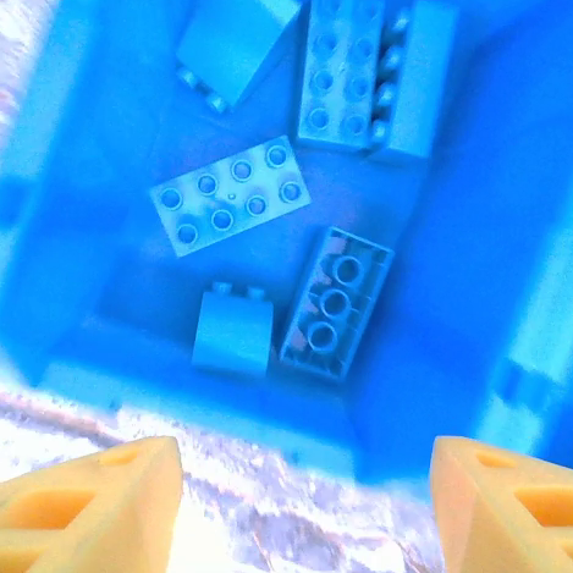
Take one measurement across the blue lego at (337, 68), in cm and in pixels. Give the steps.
Actual size ≈ 3.1 cm
Endpoints: (305, 65), (374, 73)
Size in pixels = √((374 - 305)² + (73 - 65)²) = 69 px
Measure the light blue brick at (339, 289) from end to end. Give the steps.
Actual size ≈ 6.6 cm
Endpoints: (307, 371), (360, 238)
Size in pixels = √((360 - 307)² + (371 - 238)²) = 143 px
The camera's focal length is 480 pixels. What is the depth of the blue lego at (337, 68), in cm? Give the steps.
Distance = focal length × actual size / size in pixels = 480 × 3.1 / 69 = 21.6 cm
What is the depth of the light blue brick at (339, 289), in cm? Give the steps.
Distance = focal length × actual size / size in pixels = 480 × 6.6 / 143 = 22.2 cm
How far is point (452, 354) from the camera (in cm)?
16.2
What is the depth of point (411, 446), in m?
0.167
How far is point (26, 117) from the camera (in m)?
0.109
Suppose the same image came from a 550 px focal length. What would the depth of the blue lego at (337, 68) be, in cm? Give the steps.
Distance = focal length × actual size / size in pixels = 550 × 3.1 / 69 = 24.7 cm
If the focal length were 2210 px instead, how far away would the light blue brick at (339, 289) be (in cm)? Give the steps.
Distance = focal length × actual size / size in pixels = 2210 × 6.6 / 143 = 102.0 cm
